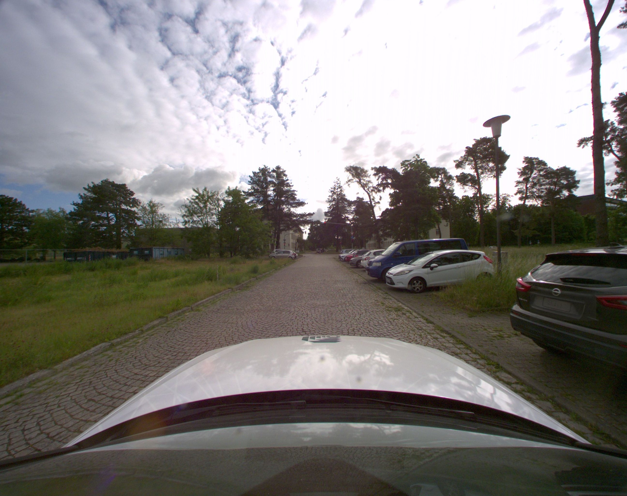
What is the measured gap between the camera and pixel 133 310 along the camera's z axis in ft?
18.7

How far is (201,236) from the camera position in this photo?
30.2 meters

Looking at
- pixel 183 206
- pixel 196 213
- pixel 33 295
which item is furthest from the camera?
pixel 183 206

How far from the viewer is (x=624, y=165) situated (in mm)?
30515

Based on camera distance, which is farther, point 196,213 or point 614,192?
point 614,192

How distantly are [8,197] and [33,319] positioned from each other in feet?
305

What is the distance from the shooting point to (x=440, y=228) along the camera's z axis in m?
69.6

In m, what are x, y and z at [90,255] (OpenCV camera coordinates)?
(-25.26, 0.93, 26.08)

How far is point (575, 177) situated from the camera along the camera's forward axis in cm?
4795

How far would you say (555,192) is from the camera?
46905 mm

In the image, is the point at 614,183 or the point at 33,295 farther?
the point at 614,183

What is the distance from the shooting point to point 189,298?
7.30 m

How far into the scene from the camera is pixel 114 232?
168ft

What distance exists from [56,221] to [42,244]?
611 cm

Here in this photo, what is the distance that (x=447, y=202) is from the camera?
67.7 metres

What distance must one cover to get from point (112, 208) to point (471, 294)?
71354 mm

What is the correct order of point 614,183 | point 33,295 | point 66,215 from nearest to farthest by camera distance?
point 33,295 → point 66,215 → point 614,183

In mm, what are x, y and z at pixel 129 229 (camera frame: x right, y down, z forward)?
(-41900, -3831, 52198)

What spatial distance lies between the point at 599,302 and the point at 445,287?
196 inches

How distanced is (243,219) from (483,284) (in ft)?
103

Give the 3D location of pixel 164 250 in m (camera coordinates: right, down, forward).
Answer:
(-18.20, 0.46, 27.87)

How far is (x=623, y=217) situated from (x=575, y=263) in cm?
11102

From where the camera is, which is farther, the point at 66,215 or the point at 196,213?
the point at 66,215
